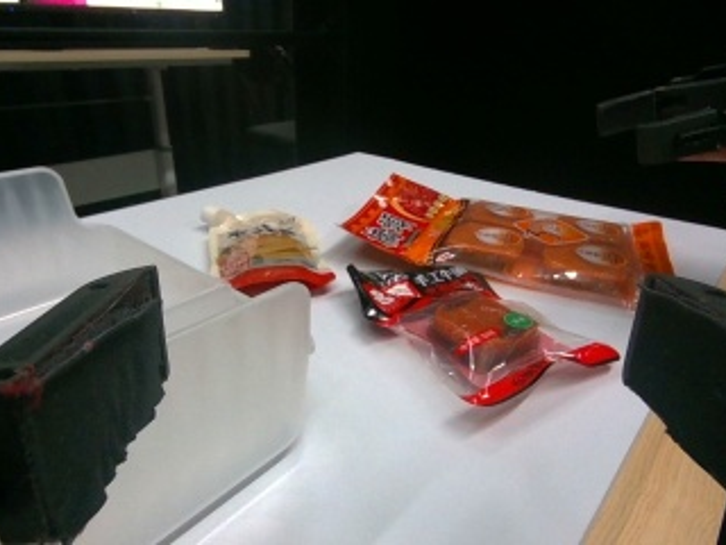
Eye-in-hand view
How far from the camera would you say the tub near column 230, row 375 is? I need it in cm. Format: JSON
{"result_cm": 17.1}

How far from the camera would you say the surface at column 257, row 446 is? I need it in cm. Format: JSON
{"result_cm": 20.0}

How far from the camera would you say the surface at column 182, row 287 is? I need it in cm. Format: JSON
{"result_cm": 26.8}

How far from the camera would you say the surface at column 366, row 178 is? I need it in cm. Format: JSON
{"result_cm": 65.1}

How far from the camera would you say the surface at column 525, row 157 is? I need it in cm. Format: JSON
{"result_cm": 118.6}

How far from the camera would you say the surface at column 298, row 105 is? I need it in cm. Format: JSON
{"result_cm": 159.1}

